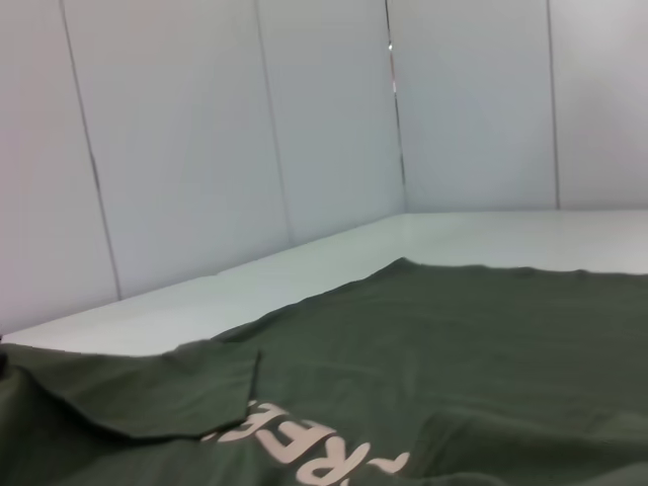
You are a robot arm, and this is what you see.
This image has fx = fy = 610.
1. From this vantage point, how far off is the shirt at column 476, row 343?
about 58.3 centimeters
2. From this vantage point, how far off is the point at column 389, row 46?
about 144.7 centimeters
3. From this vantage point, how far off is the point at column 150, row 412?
about 52.7 centimeters
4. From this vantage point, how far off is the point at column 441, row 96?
about 137.2 centimeters
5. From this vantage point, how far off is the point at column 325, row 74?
about 131.3 centimeters
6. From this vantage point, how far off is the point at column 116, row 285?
about 99.9 centimeters
